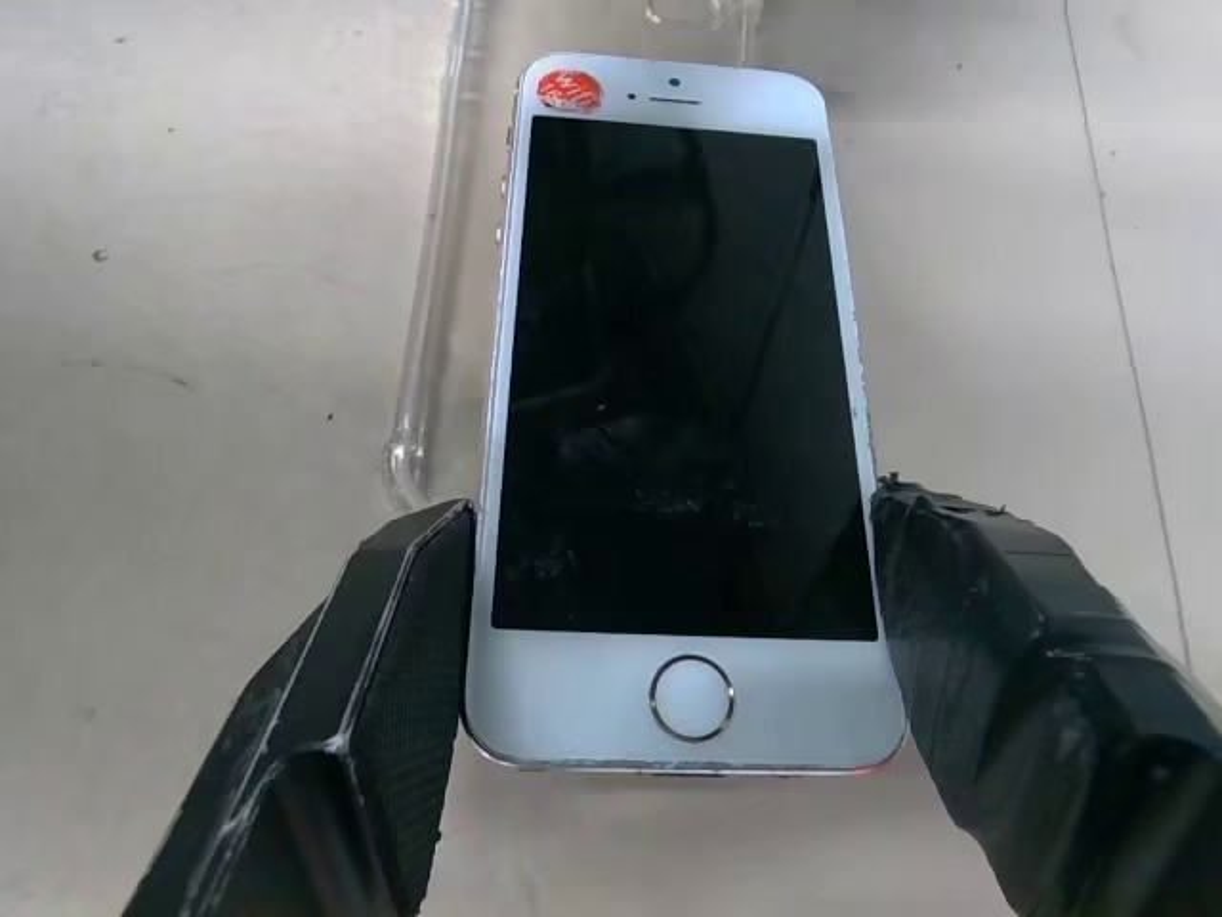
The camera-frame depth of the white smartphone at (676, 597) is 9 centimetres.
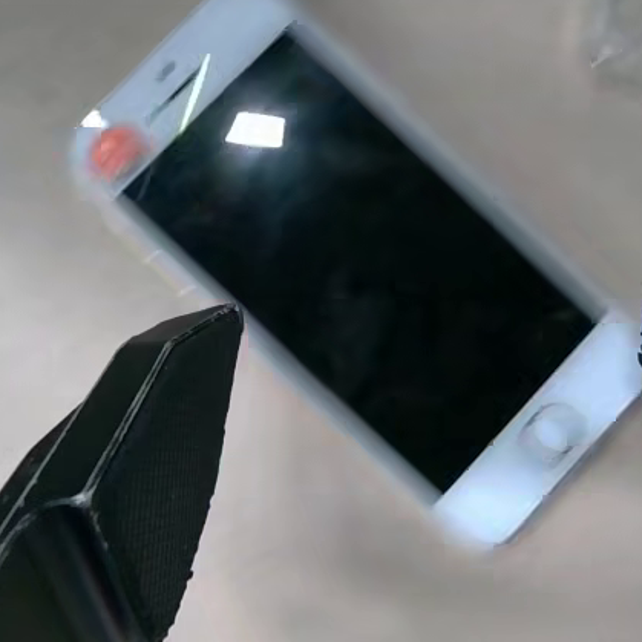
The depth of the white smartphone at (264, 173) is 12 centimetres.
